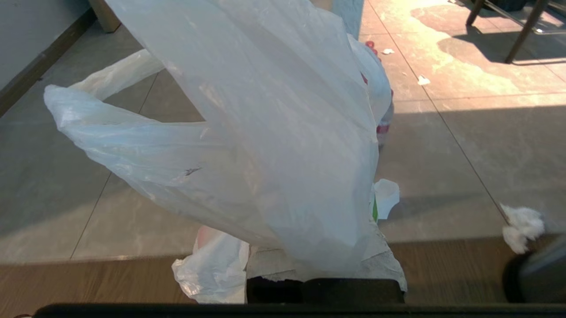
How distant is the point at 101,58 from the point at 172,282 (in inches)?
54.57

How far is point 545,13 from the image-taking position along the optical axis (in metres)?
1.70

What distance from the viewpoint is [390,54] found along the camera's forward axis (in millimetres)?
1456

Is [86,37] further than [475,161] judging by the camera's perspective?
Yes

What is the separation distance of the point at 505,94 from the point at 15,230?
6.050 ft

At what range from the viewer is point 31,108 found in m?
1.26

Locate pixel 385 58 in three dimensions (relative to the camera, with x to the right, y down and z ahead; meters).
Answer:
(0.516, -0.517, 1.428)

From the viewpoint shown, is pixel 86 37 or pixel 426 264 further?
pixel 86 37

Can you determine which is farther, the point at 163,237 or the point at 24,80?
the point at 24,80

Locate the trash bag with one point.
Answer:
(274,133)

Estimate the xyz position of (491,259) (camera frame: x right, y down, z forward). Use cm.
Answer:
(54.6, 25.6, 74.2)

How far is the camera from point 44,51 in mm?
1487

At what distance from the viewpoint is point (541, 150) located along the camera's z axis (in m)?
0.98

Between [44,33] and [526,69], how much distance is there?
241.5cm

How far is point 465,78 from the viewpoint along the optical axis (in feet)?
4.22

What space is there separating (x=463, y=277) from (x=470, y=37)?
1396 mm

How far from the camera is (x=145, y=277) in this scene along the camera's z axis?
0.75m

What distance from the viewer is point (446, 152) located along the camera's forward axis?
994mm
